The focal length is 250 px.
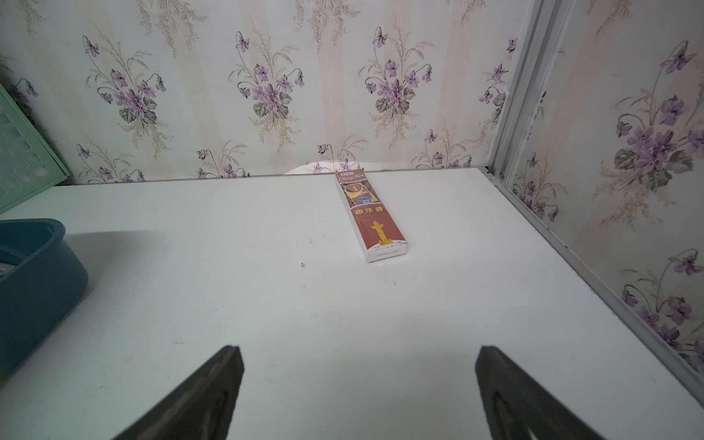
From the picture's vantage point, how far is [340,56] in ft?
1.400

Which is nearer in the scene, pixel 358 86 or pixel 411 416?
pixel 411 416

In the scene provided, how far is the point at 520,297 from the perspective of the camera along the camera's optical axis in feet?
0.807

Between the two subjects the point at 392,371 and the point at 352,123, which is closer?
the point at 392,371

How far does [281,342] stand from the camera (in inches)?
8.50

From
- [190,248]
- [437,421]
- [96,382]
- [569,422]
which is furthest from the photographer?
[190,248]

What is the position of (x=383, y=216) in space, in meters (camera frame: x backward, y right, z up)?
(-0.329, 0.042, 0.004)

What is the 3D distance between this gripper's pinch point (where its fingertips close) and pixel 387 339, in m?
0.133

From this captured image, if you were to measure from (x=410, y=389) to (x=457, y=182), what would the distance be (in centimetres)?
33.3

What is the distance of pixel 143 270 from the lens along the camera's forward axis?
0.931ft

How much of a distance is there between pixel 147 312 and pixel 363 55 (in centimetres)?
45.2

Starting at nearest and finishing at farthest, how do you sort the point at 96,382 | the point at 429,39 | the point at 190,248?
1. the point at 96,382
2. the point at 190,248
3. the point at 429,39

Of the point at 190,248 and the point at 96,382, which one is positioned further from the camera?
the point at 190,248

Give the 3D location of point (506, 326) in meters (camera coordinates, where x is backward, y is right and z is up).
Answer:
(-0.222, 0.140, -0.090)

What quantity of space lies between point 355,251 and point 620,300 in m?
0.285

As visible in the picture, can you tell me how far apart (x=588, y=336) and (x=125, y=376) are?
0.388m

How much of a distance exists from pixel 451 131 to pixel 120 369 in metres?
0.563

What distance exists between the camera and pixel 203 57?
1.363ft

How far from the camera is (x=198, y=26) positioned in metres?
0.393

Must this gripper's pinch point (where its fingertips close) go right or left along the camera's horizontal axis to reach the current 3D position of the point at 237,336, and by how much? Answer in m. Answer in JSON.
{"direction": "left", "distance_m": 0.104}

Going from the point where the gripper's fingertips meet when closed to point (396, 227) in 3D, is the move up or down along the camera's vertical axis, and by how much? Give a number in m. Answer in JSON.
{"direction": "up", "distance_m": 0.041}

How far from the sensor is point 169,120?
46.2 cm

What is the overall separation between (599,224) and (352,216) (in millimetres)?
310

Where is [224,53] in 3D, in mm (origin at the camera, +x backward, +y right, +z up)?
(-414, -215, 260)

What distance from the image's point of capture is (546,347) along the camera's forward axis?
0.208 metres

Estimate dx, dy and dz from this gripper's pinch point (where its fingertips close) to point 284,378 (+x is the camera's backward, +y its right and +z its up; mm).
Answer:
(-98, -54, -66)

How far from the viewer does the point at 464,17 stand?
0.404 m
